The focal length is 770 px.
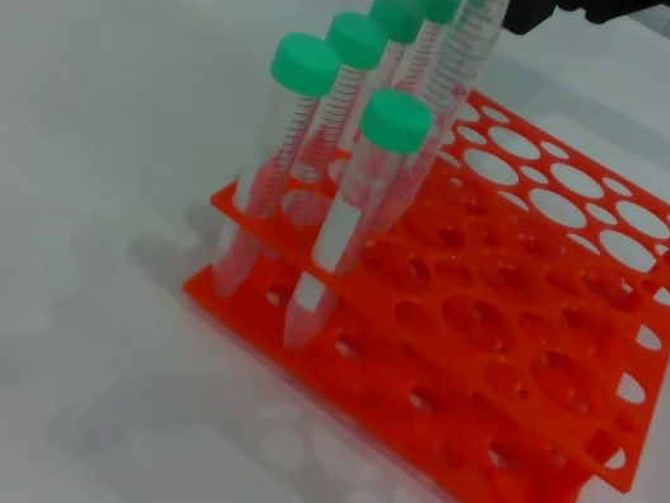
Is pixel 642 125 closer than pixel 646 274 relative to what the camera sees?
No

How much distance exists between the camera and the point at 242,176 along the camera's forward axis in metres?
0.269

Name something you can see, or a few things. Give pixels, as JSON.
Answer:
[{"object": "rack", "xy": [517, 322]}, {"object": "test tube", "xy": [469, 36]}]

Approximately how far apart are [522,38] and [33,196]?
48.3 centimetres

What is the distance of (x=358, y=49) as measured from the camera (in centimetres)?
26.3

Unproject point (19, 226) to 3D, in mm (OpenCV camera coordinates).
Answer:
(-123, -10, 302)

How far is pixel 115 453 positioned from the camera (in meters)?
0.246

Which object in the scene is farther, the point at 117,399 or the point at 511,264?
the point at 511,264

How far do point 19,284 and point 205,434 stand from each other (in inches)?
3.49

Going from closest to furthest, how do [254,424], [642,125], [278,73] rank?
[278,73]
[254,424]
[642,125]

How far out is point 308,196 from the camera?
0.304 metres

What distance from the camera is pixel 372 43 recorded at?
26.3cm

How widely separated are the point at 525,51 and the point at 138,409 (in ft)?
1.650

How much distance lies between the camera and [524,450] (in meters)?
0.297

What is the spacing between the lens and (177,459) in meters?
0.252

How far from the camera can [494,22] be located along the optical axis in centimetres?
27.7

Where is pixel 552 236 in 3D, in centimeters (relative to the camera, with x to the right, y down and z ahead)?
(10.6, -0.7, 38.5)

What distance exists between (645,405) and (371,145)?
0.131 m
